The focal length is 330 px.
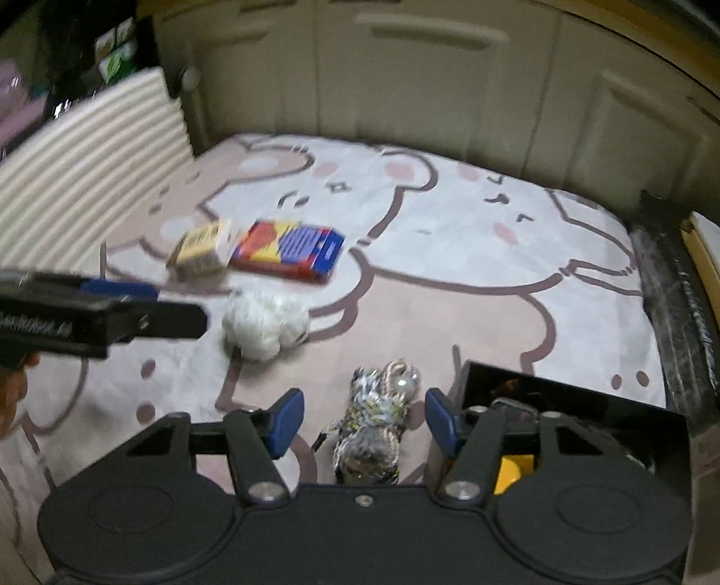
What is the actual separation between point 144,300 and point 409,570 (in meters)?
0.137

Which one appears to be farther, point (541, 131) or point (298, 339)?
point (541, 131)

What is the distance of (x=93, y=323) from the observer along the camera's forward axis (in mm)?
89

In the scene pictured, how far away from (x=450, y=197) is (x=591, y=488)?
1.329 feet

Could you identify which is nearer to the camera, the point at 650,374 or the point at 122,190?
the point at 650,374

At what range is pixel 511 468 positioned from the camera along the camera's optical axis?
0.550 ft

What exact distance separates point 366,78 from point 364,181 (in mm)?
183

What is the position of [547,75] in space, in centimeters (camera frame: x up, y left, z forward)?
(32.6, -24.0, 31.7)

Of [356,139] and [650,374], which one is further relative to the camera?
[356,139]

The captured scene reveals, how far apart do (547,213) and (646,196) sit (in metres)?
0.181

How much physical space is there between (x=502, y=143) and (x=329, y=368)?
1.360 feet

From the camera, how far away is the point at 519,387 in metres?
0.184

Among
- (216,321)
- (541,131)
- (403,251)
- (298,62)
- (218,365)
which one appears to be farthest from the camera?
(298,62)

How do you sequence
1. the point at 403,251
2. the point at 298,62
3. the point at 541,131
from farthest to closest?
1. the point at 298,62
2. the point at 541,131
3. the point at 403,251

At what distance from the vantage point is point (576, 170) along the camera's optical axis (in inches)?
15.95

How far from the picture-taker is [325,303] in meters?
0.296

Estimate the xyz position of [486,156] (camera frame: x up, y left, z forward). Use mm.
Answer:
(247, -180, 453)

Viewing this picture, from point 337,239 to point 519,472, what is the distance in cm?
26.3

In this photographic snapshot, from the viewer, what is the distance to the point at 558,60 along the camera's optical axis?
29.2 cm

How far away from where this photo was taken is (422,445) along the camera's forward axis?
0.224 metres

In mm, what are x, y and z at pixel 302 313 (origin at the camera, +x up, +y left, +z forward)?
(3, 52, 259)

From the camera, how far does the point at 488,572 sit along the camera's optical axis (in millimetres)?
38

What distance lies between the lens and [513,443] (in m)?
0.079
